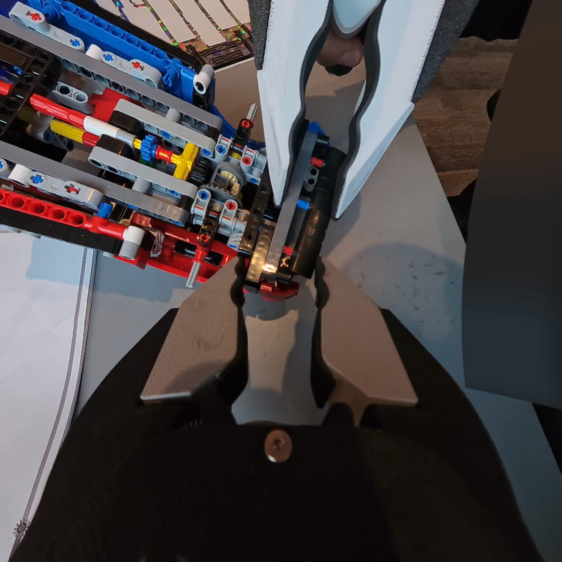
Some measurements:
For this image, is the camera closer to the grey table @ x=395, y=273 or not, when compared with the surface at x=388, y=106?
No.
